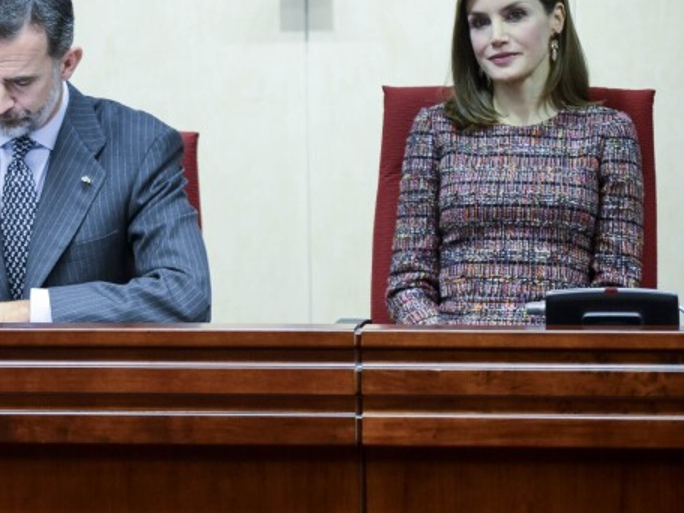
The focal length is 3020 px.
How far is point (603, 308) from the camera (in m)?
4.094
